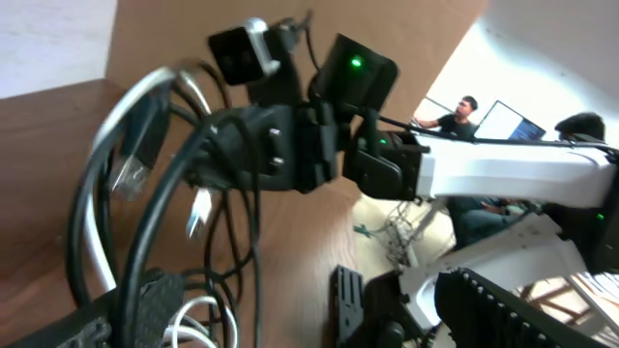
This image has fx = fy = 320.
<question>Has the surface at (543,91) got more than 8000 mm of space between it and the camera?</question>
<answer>no</answer>
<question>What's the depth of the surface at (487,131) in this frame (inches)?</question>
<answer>Somewhere near 102.1 in.</answer>
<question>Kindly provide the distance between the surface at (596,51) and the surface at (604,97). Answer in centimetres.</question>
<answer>~51.5 cm</answer>
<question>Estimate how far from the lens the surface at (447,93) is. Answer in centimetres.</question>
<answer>I'd estimate 364.2 cm.</answer>
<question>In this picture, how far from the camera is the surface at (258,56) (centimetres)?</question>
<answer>Around 22.6 cm.</answer>
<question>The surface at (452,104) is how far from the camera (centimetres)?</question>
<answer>367.9 cm.</answer>
